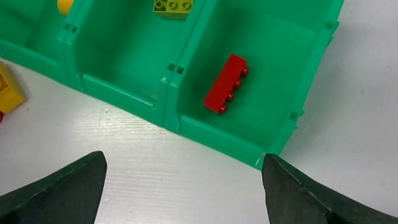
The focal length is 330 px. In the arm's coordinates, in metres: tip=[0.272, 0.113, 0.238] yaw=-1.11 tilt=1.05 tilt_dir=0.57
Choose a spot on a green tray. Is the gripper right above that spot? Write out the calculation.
Green tray: pixel (171, 71)
Spot straight below the gripper: (229, 169)
Offset right in the image ≈ -0.045 m
Offset up in the image ≈ 0.088 m
Image right, in the arm's axes = (cos(yaw), sin(yaw)) = (cos(-1.11), sin(-1.11)) = (0.445, -0.896)
Image up, in the arm's axes = (-sin(yaw), cos(yaw)) = (0.896, 0.445)
Move = offset right × image right + offset up × image up = -0.045 × (0.445, -0.896) + 0.088 × (0.896, 0.445) = (0.059, 0.079) m
New position = tip + move = (0.272, 0.113) + (0.059, 0.079) = (0.331, 0.192) m
Length of the move = √(0.059² + 0.079²) = 0.099 m
Lined up (within 0.02 m)? 0.099 ≥ 0.02, so no
